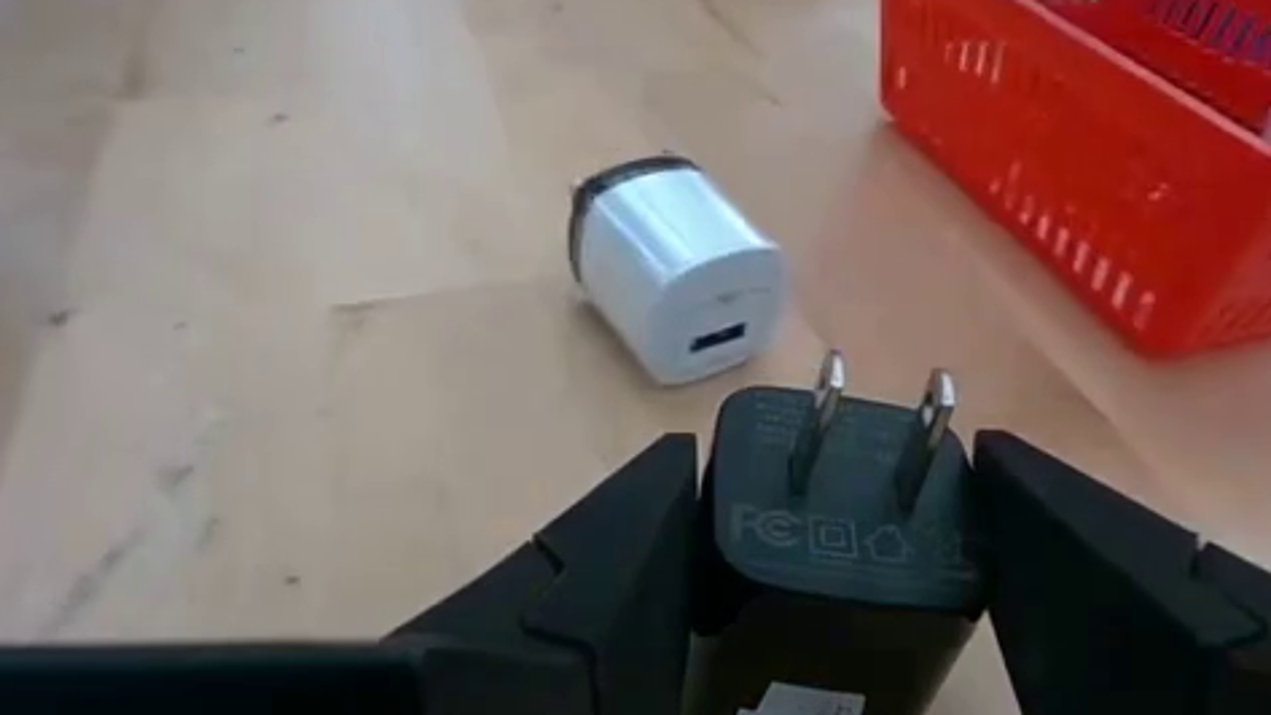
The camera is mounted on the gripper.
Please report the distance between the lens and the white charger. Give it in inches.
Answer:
5.9 inches.
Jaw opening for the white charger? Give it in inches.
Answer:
1.8 inches.
